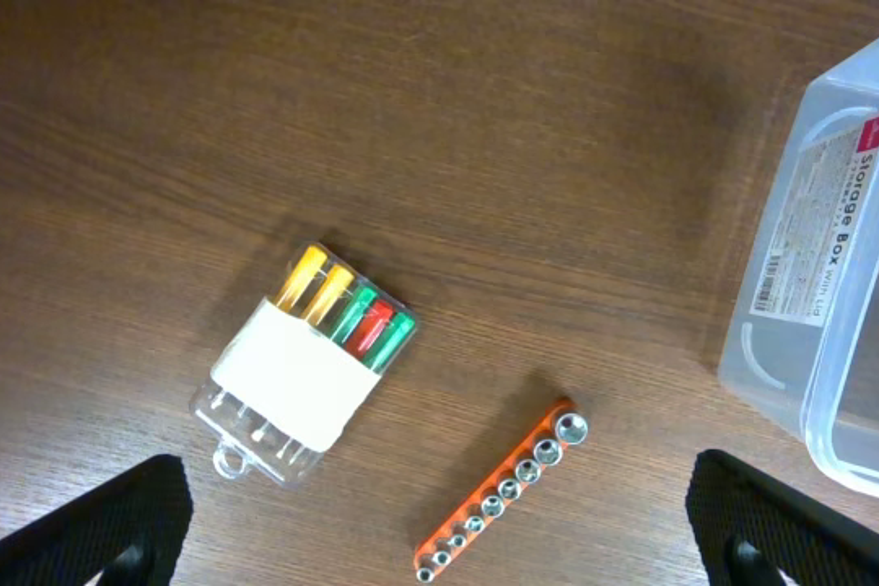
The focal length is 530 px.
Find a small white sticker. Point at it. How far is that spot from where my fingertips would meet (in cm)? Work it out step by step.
Where the fingertips would meet: at (438, 481), depth: about 9.5 cm
Small white sticker: at (804, 259), depth: about 21.3 cm
Forward = object depth - fingertip depth = 21.3 - 9.5 = 11.8 cm
Right of the fingertips: about 14.8 cm
Down from the fingertips: about -4.8 cm
Straight-line distance = sqrt(forward^2 + right^2 + down^2) = sqrt(11.8^2 + 14.8^2 + (-4.8)^2) = 19.5 cm
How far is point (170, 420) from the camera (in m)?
0.29
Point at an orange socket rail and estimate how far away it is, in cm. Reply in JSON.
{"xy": [438, 542], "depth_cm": 27.5}
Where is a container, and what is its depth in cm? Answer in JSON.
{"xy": [840, 360], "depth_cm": 17.6}
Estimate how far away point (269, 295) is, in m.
0.28
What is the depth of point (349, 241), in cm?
28.1
